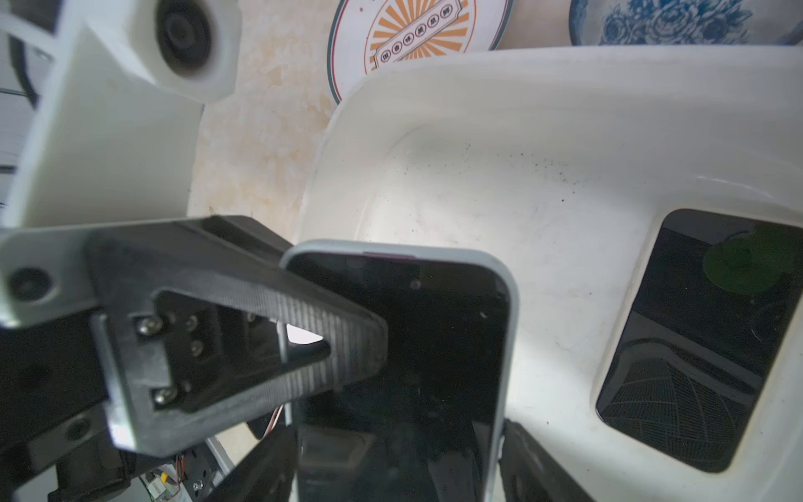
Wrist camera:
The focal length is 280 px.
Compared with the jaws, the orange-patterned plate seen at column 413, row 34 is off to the right.
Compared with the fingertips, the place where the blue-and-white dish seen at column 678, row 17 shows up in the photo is higher.
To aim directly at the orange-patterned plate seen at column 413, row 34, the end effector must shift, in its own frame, up.
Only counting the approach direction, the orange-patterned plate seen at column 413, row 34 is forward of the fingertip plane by 29.7 cm.
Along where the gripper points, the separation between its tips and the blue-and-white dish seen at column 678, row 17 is 17.6 cm.
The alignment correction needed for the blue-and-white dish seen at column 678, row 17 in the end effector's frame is 18.7 cm right and 14.1 cm up.
